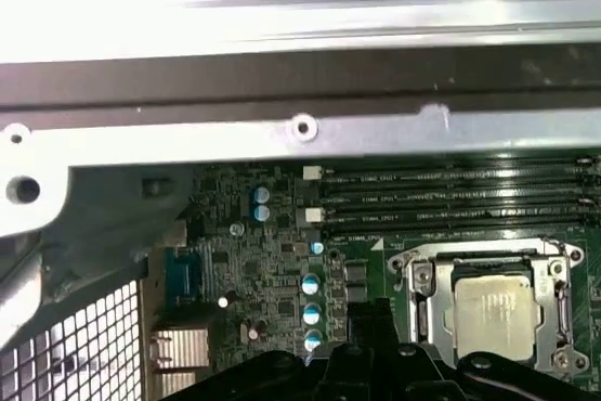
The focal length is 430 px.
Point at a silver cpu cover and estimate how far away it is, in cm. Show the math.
Location: (482, 295)
Opposite edges: (409, 312), (569, 306)
Size in pixels = sqrt((569 - 409)^2 + (312 - 306)^2) = 160 px
Real size ≈ 8.2 cm
Depth = focal length * real size / size in pixels = 430 * 8.2 / 160 = 22.0 cm
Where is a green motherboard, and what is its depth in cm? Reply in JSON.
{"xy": [295, 240], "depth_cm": 22.2}
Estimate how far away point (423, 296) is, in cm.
21.8
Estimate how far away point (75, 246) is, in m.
0.102
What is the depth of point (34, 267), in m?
0.090
